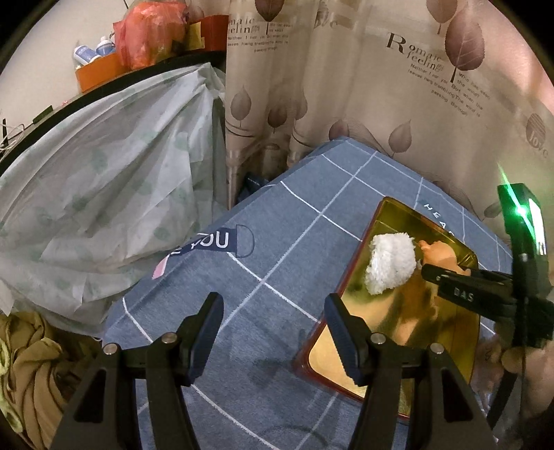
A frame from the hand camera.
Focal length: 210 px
Is the orange toy @ (x=438, y=251) or the point at (x=239, y=370) the nearer one?
=> the point at (x=239, y=370)
What's the distance to the blue worktop @ (x=277, y=249) from the camera position?
=> about 24.3 cm
So how far away from us is the point at (x=141, y=84) in this picture?
=> about 34.0 cm
Judge whether the point at (x=200, y=135) lies more than 20 cm away from the camera.
=> yes
